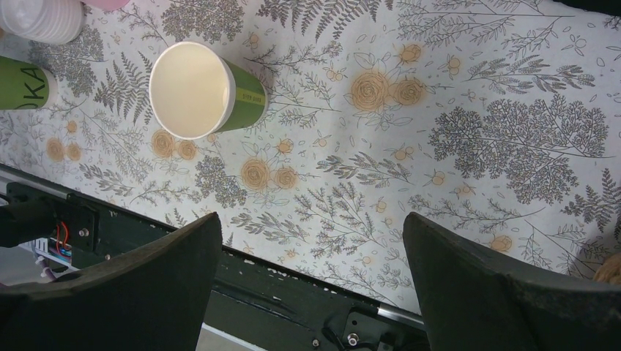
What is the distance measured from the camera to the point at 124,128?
456 millimetres

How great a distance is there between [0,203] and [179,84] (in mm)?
505

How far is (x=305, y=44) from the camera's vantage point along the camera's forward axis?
361 mm

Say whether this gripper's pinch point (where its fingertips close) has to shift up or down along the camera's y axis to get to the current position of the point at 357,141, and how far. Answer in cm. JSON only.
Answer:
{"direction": "up", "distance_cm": 6.1}

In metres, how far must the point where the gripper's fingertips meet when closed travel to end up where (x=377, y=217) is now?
0.230

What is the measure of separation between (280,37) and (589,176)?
0.349 metres

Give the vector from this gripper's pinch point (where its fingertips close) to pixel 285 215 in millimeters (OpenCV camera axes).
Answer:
(-35, 27, 250)

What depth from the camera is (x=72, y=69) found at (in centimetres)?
47.0

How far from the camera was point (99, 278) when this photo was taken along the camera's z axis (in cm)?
7.3

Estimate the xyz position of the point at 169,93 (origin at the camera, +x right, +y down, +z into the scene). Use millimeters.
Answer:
(-141, -85, 309)

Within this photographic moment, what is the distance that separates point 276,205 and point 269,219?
0.021 m

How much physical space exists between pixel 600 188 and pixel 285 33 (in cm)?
36.0

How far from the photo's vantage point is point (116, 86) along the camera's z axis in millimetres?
450

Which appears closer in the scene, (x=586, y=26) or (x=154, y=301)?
(x=154, y=301)

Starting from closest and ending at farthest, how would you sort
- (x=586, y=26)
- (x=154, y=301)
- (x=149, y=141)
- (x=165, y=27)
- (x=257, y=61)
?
(x=154, y=301) → (x=586, y=26) → (x=257, y=61) → (x=165, y=27) → (x=149, y=141)

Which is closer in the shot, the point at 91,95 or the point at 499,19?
the point at 499,19

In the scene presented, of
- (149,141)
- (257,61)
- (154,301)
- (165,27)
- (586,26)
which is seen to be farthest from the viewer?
(149,141)

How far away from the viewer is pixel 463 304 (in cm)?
8.9

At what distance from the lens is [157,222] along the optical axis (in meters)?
0.464

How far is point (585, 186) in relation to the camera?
0.985 ft

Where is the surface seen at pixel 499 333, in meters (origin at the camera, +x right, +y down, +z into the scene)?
(0.043, 0.036, 0.073)

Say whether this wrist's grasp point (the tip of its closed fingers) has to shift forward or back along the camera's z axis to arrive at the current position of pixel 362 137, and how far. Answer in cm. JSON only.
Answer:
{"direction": "forward", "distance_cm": 20.8}

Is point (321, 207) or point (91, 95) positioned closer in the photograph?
point (321, 207)

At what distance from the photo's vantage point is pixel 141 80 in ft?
1.429

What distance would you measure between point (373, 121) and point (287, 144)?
4.20 inches

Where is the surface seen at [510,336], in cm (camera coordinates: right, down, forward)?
(4.3, 3.5, 6.9)

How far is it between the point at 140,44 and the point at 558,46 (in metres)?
0.487
